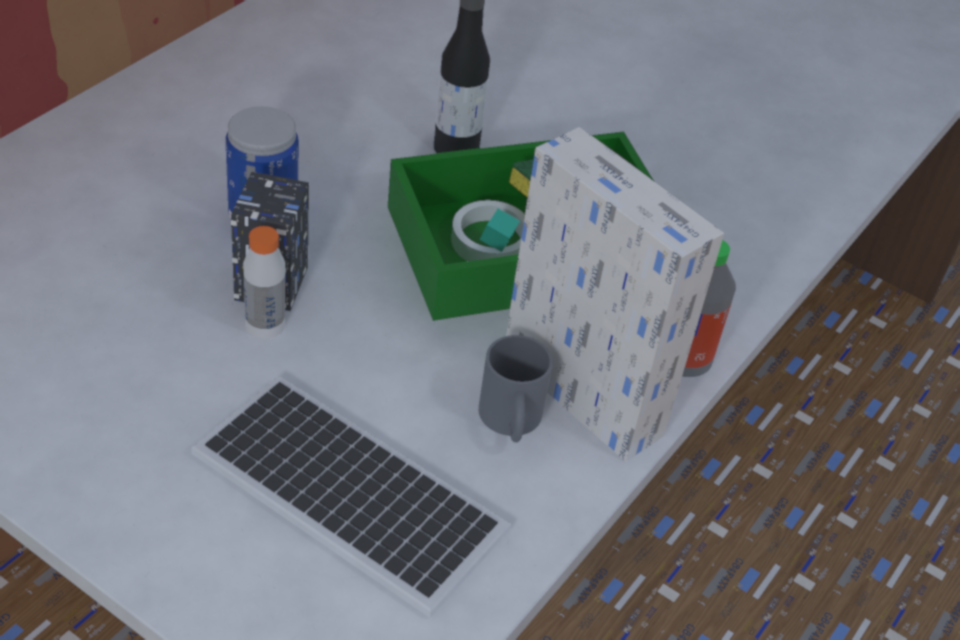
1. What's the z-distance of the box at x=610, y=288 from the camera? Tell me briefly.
1.33 m.
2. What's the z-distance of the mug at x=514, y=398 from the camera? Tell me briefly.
1.41 m.
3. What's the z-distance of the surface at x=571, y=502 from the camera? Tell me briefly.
1.39 m.
